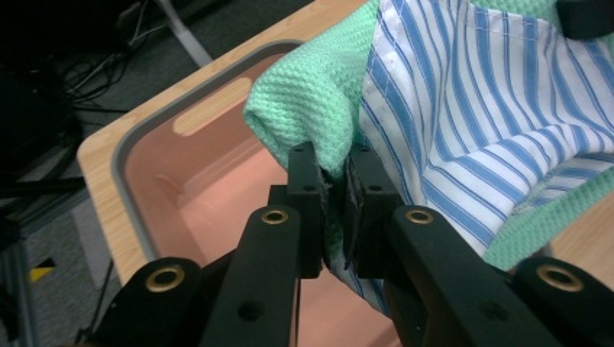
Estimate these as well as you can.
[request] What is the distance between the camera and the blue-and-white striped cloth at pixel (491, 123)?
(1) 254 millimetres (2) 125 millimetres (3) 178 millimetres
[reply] 2
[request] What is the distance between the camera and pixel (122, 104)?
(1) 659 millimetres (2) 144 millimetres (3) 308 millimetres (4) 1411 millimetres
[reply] 4
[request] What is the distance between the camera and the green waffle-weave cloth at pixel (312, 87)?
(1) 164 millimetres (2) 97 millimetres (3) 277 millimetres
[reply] 2
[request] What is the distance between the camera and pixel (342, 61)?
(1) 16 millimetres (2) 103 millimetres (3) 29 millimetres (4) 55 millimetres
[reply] 2
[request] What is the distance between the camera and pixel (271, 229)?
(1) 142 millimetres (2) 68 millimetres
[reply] 2
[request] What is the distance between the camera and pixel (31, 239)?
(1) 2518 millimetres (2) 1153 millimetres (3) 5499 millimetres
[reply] 2
